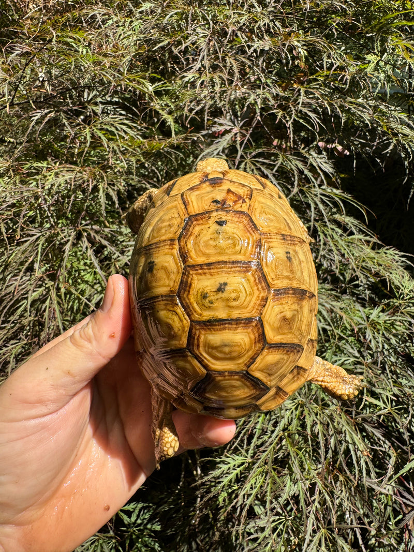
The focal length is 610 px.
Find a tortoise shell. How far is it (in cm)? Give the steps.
Pixel: (222, 294)
Edges: (213, 159), (233, 418)
Apparent size = √((233 - 213)² + (418 - 159)²) = 260 px
Physical size ≈ 12.5 cm
Depth = focal length · physical size / apparent size = 610 · 12.5 / 260 = 29.3 cm
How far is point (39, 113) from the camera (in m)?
0.384
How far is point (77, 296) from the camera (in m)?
0.369
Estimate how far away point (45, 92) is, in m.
0.395
